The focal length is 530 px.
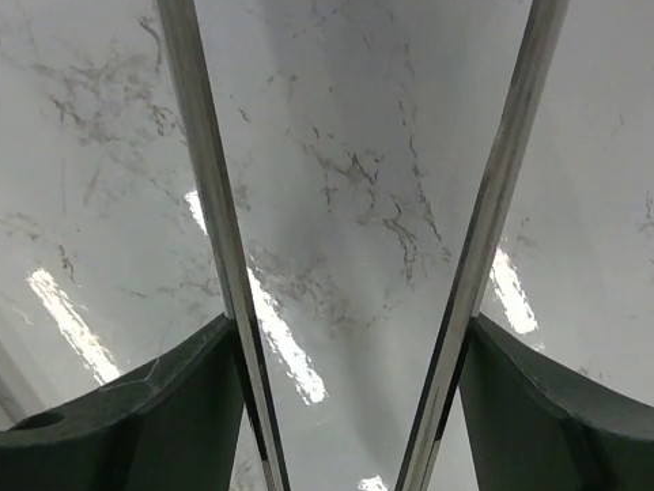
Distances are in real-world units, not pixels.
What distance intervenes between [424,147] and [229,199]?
0.062m

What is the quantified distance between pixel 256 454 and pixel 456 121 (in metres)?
0.141

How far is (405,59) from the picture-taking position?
0.148 metres

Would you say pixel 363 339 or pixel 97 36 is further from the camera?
pixel 363 339

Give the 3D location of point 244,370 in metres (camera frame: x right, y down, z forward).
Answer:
(-0.022, 0.033, 0.141)

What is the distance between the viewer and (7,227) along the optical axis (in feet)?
0.584

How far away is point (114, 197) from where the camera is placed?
6.73 inches

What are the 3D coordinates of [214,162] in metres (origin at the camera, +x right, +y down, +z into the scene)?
(-0.034, -0.025, 0.164)

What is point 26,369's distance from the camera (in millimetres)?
197

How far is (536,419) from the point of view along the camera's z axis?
0.271 feet

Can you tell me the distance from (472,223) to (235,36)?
0.089 meters

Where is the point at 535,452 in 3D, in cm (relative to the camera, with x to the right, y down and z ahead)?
(3.4, 3.3, 8.4)

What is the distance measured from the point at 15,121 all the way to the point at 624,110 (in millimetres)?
181

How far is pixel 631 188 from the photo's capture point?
15.4 centimetres

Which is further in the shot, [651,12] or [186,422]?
[651,12]

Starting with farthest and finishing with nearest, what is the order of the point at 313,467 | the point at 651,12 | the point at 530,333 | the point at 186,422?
the point at 313,467
the point at 530,333
the point at 651,12
the point at 186,422

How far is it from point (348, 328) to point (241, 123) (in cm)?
7.5

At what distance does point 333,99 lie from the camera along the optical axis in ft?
0.505

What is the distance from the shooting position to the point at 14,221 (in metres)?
0.177

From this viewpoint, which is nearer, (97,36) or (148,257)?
(97,36)

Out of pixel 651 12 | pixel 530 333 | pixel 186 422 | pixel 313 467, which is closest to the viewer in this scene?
pixel 186 422

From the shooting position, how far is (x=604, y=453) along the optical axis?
0.059 m
